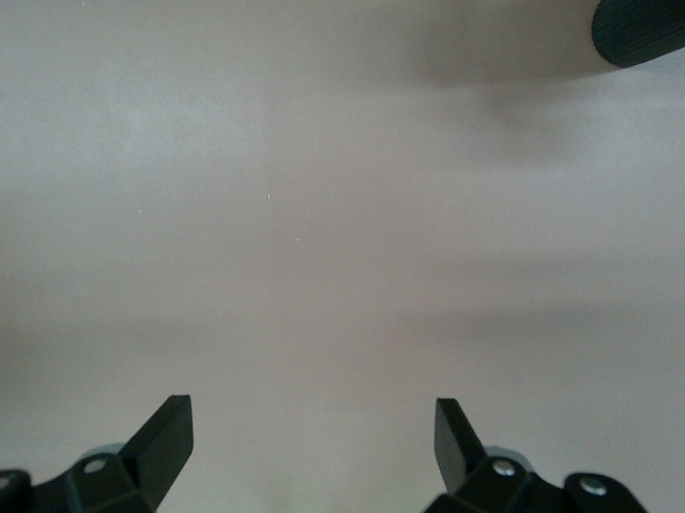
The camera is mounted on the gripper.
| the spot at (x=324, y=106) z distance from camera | 20.5 inches |
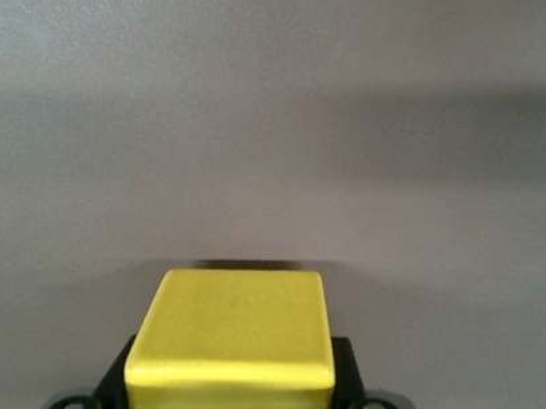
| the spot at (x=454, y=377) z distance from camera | 7.6 inches |
